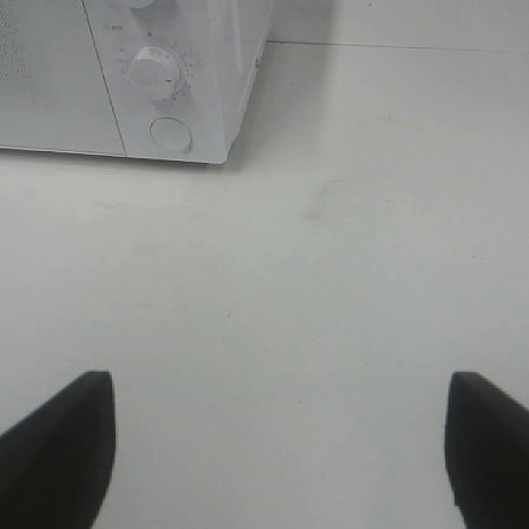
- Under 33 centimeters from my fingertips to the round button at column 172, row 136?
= No.
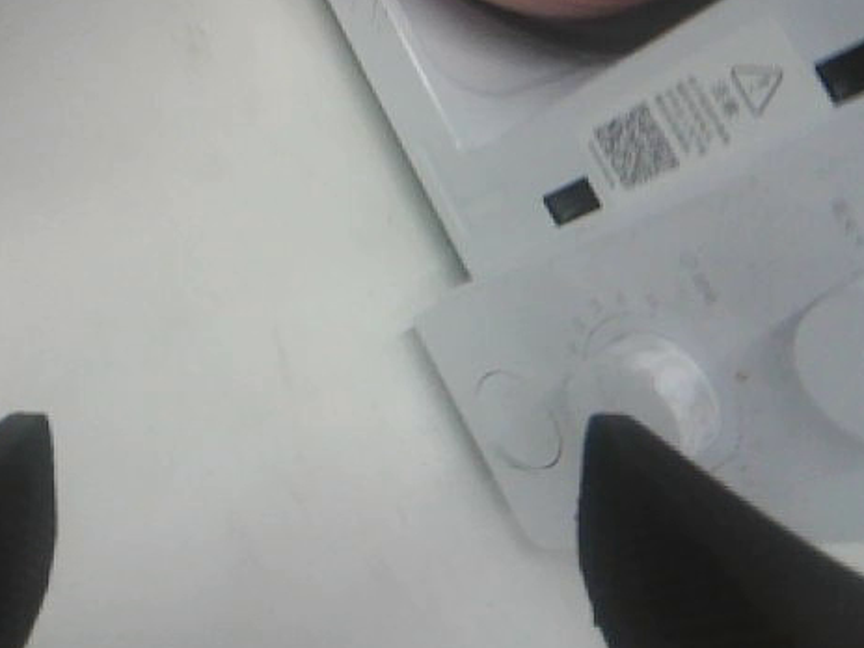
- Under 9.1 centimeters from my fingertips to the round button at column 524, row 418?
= No.
